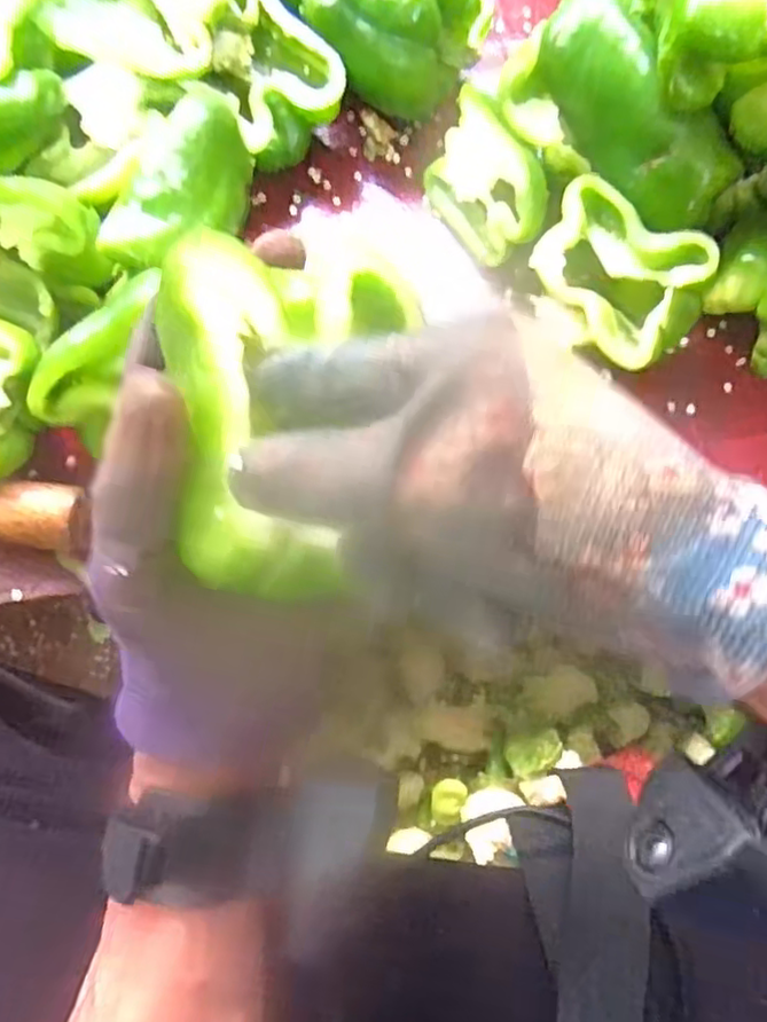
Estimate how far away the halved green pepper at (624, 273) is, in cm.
36.5
